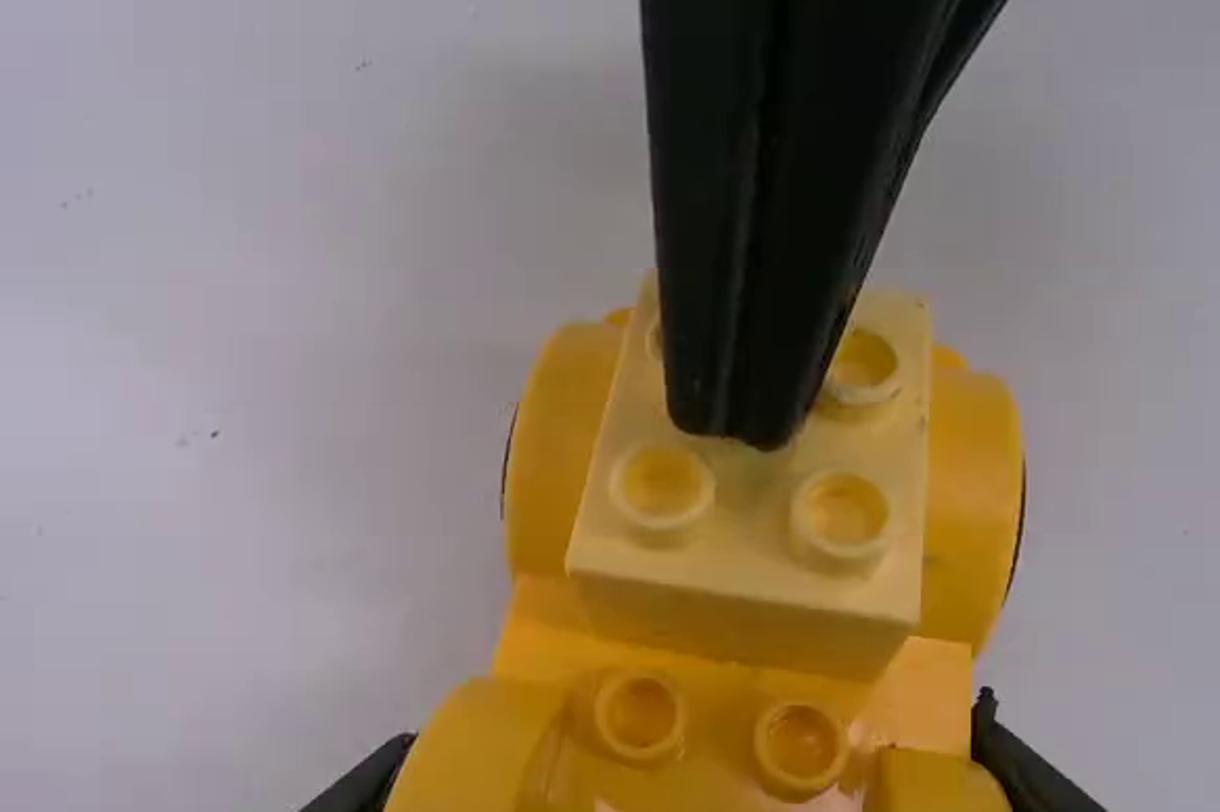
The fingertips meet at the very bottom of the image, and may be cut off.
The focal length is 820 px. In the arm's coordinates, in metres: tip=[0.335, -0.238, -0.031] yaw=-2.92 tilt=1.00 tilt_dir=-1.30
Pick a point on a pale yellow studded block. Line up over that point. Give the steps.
Pale yellow studded block: pixel (733, 564)
Where the gripper would land: (691, 773)
Gap right in the image ≈ 0.007 m
Gap up in the image ≈ 0.011 m
Image right, in the arm's axes = (cos(yaw), sin(yaw)) = (cos(-2.92), sin(-2.92)) = (-0.976, -0.220)
Image up, in the arm's axes = (-sin(yaw), cos(yaw)) = (0.220, -0.976)
Move = gap right × image right + gap up × image up = 0.007 × (-0.976, -0.220) + 0.011 × (0.220, -0.976) = (-0.004, -0.012) m
Goal = tip + move = (0.335, -0.238) + (-0.004, -0.012) = (0.331, -0.250) m
Distance to move = √((-0.004)² + (-0.012)²) = 0.013 m
Lined up before moving (within 0.02 m)? 0.013 < 0.02, so yes
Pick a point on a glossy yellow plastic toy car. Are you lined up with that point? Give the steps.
Glossy yellow plastic toy car: pixel (695, 806)
Where the gripper would land: (691, 773)
Gap right in the image ≈ 0.002 m
Gap up in the image ≈ -0.007 m
Image right, in the arm's axes = (cos(yaw), sin(yaw)) = (cos(-2.92), sin(-2.92)) = (-0.976, -0.220)
Image up, in the arm's axes = (-sin(yaw), cos(yaw)) = (0.220, -0.976)
Move = gap right × image right + gap up × image up = 0.002 × (-0.976, -0.220) + (-0.007) × (0.220, -0.976) = (-0.003, 0.006) m
Goal = tip + move = (0.335, -0.238) + (-0.003, 0.006) = (0.332, -0.232) m
Distance to move = √((-0.003)² + 0.006²) = 0.007 m
Lined up (within 0.02 m)? 0.007 < 0.02, so yes
